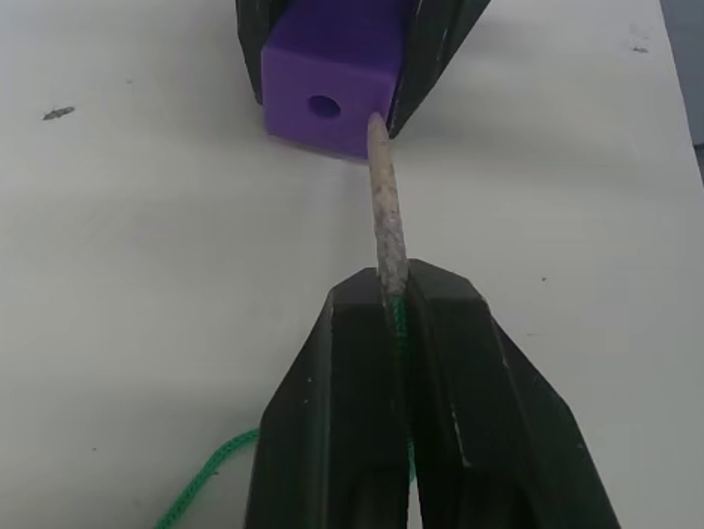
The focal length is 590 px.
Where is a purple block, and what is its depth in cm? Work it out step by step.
Pixel: (332, 54)
Edge pixels: (265, 45), (397, 80)
Size in the image = √((397 - 265)² + (80 - 45)²) = 137 px
Physical size ≈ 2.9 cm
Distance from the camera = focal length · physical size / size in the image = 590 · 2.9 / 137 = 12.5 cm
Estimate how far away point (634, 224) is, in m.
0.15
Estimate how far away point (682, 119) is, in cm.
16.0
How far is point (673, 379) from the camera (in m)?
0.13
